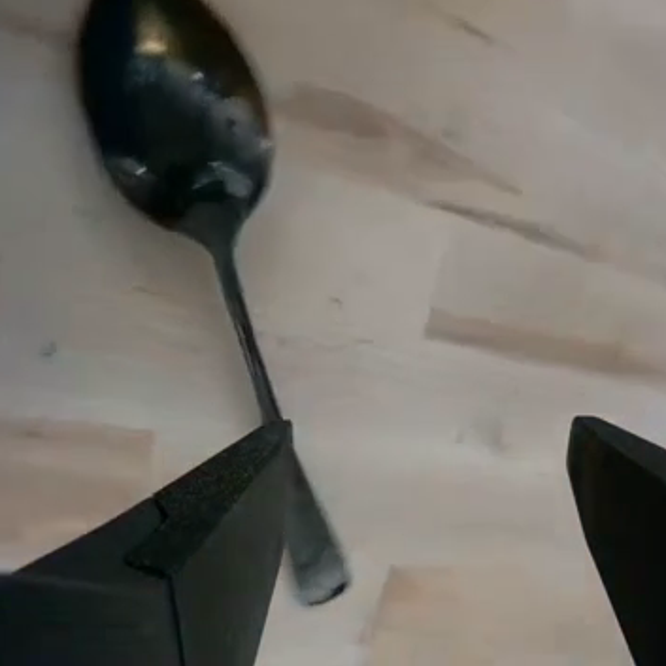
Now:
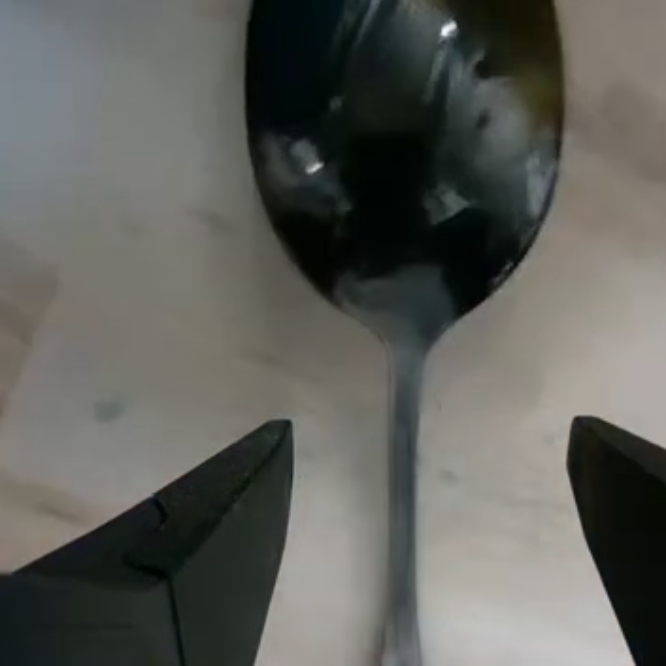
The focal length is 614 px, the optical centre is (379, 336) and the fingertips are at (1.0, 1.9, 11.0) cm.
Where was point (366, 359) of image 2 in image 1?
[201, 274]
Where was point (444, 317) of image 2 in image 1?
[234, 222]
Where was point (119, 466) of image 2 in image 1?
[67, 390]
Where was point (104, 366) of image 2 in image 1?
[37, 320]
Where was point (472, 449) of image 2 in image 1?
[291, 318]
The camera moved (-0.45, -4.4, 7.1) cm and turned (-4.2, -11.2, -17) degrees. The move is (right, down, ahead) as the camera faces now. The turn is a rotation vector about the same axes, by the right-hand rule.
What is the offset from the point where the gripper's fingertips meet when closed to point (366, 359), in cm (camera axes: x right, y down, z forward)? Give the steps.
Match in image 1: (201, 274)
Lens distortion: small
With the camera's turn undone = (201, 274) rotated by (4.2, 11.2, 17) degrees = (354, 200)
Parallax in y = 200 − 359 = -159 px
Pixels from centre = 200 − 336 = -136 px
Depth = (focal length × move down − pixels from centre × move ahead) / parallax = (614 × (-4.4) − (-136) × 7.1) / (-159) = (-2701.6 − (-965.6)) / (-159) = -1736 / (-159) = 10.9 cm
Right of the camera = (x − centre x) × depth / focal length = (366 − 379) × 10.9 / 614 = -0.2 cm
Down from the camera = (y − centre y) × depth / focal length = (359 − 336) × 10.9 / 614 = 0.4 cm
From the fingertips = (right, down, depth) − fingertips = (-0.2, 0.4, 10.9) − (1.0, 1.9, 11.0) = (-1.2, -1.5, -0.1) cm
Between the fingers? maybe
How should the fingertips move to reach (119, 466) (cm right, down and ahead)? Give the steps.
Match in image 1: (67, 390)
Lens distortion: small
With the camera's turn undone = (67, 390) rotated by (4.2, 11.2, 17) degrees = (209, 273)
Parallax in y = 273 − 466 = -193 px
Pixels from centre = 273 − 336 = -63 px
Depth = (focal length × move down − pixels from centre × move ahead) / parallax = (614 × (-4.4) − (-63) × 7.1) / (-193) = (-2701.6 − (-447.3)) / (-193) = -2254.3 / (-193) = 11.7 cm
Right of the camera = (x − centre x) × depth / focal length = (119 − 379) × 11.7 / 614 = -5.0 cm
Down from the camera = (y − centre y) × depth / focal length = (466 − 336) × 11.7 / 614 = 2.5 cm
From the fingertips = (right, down, depth) − fingertips = (-5.0, 2.5, 11.7) − (1.0, 1.9, 11.0) = (-6.0, 0.6, 0.7) cm
Between the fingers? no
